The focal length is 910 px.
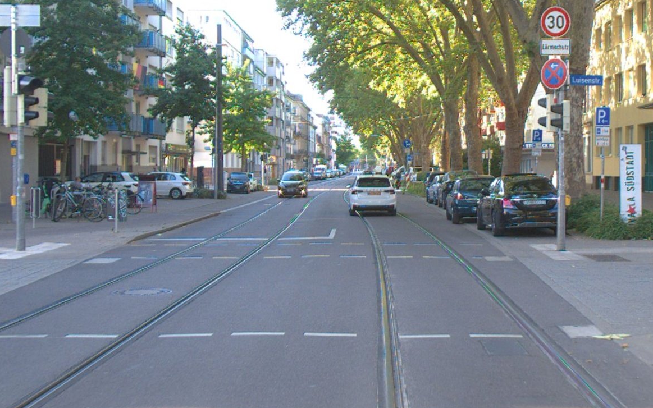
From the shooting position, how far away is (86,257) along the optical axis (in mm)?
17388

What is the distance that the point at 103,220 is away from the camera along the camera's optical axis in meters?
27.8

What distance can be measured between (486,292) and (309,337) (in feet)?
13.0

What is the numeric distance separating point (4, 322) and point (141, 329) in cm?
155

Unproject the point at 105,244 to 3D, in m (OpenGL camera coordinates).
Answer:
(-4.77, -0.82, -20.15)

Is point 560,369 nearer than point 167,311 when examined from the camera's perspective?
Yes

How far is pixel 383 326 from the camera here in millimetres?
9219

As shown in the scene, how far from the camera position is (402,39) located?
60499 millimetres

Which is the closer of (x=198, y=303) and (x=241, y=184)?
(x=198, y=303)

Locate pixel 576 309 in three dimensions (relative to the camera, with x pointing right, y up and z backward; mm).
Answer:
(2815, -1136, -10070)

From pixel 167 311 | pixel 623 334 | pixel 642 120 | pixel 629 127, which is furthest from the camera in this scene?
pixel 629 127

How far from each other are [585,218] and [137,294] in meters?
13.6

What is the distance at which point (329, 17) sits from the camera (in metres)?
57.4

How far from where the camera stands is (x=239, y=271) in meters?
14.4

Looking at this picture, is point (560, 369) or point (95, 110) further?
point (95, 110)

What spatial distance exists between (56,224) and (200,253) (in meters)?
10.5

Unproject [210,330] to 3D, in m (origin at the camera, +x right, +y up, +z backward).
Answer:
(-1.14, -1.20, -9.18)

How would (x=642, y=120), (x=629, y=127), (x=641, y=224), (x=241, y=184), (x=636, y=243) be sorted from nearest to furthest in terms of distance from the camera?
(x=636, y=243) → (x=641, y=224) → (x=642, y=120) → (x=629, y=127) → (x=241, y=184)

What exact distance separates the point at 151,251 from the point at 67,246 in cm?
232

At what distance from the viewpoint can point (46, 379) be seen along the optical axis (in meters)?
7.15

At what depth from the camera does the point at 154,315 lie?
1022 centimetres

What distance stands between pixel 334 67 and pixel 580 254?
43491 millimetres

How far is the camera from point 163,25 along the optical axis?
225 feet
